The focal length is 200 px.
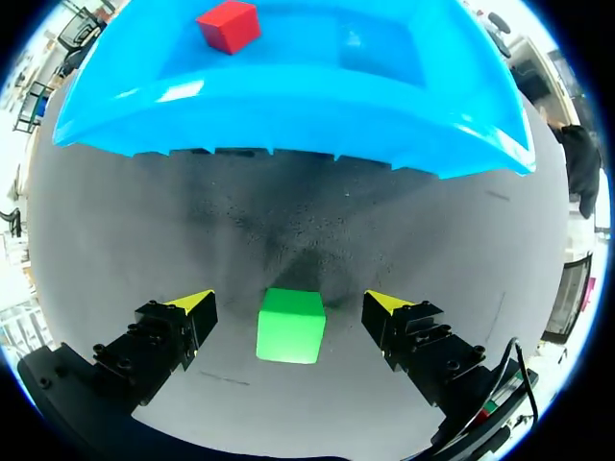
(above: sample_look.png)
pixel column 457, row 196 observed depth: 10.4 centimeters
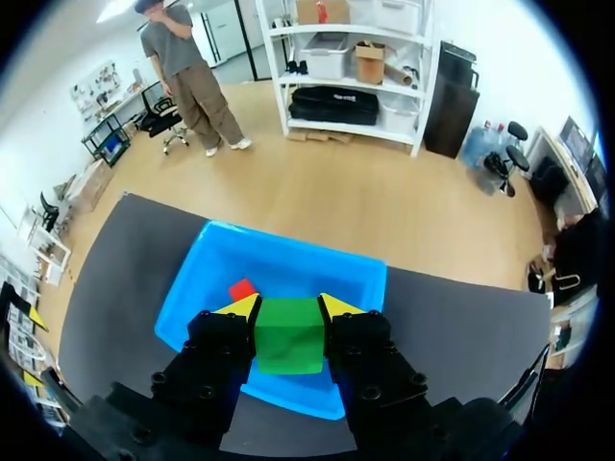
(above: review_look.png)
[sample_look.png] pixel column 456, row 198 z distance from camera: 10.4 centimeters
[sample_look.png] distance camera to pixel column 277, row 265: 10.9 centimeters
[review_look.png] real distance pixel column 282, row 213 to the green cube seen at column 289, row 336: 116.1 centimeters
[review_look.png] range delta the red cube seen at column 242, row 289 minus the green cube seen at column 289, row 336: 15.1 centimeters
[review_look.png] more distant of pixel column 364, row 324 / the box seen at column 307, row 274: the box seen at column 307, row 274
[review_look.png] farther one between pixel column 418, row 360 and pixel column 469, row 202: pixel column 469, row 202
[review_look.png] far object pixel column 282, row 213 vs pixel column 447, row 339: pixel column 282, row 213
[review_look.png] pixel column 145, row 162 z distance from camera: 190.9 centimeters
